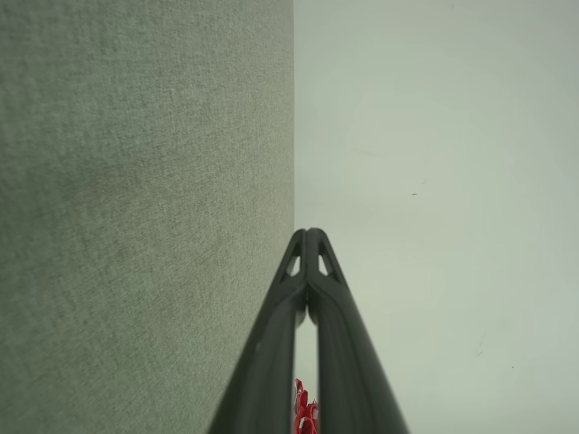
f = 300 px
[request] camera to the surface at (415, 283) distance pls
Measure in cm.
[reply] ~44.8 centimeters
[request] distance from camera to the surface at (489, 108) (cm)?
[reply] ~34.5 centimeters
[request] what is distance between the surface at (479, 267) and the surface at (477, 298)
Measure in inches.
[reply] ~1.9 inches
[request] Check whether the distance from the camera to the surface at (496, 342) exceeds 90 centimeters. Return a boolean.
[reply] false
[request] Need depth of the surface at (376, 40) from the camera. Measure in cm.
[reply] ~36.5 centimeters
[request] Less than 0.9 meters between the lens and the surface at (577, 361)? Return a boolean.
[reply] true
